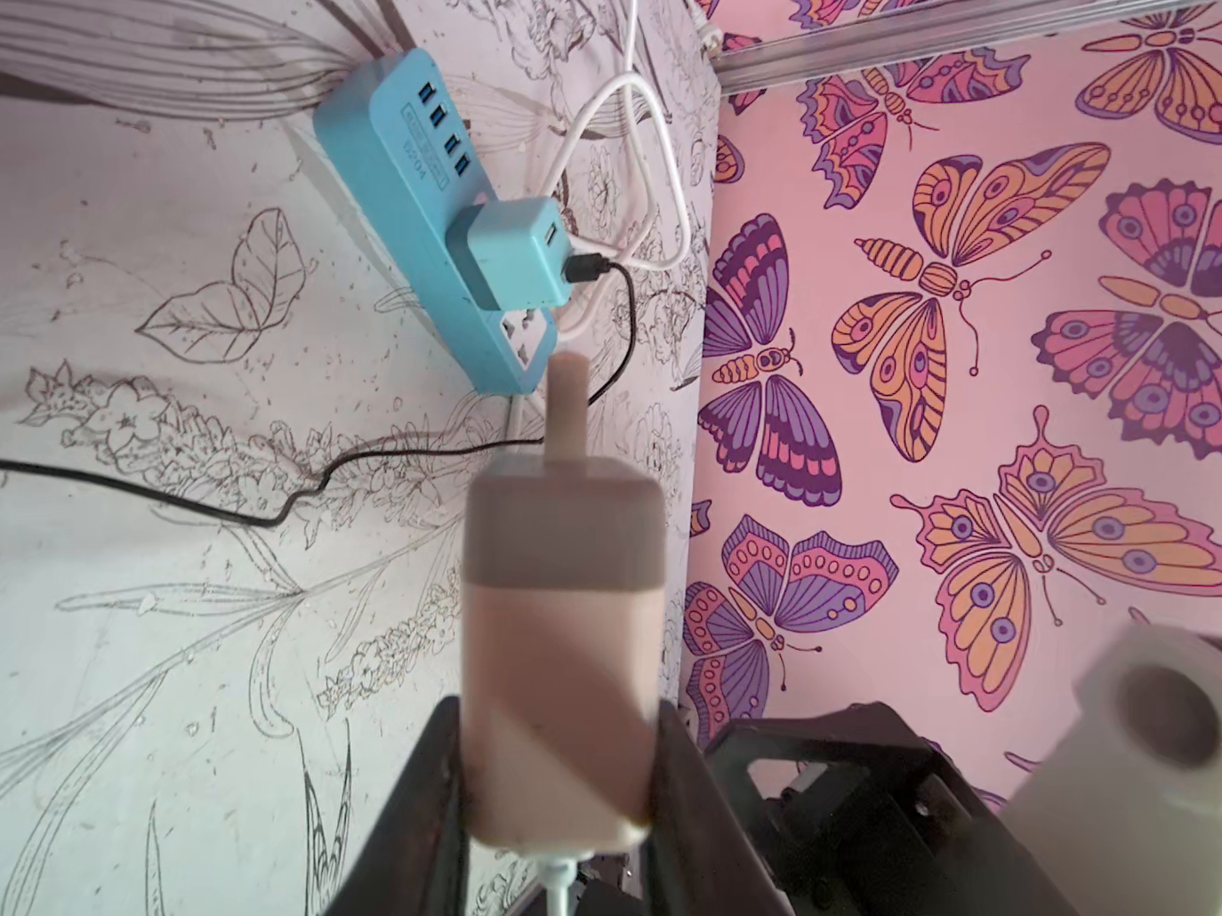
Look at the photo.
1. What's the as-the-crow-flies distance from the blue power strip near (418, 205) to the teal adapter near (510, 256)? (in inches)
~1.6 inches.
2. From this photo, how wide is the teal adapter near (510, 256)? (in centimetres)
~4.2 centimetres.
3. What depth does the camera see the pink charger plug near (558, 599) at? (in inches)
~3.0 inches.
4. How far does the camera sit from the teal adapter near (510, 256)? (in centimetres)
~24.7 centimetres.
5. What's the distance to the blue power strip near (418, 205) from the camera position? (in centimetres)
~24.3 centimetres.
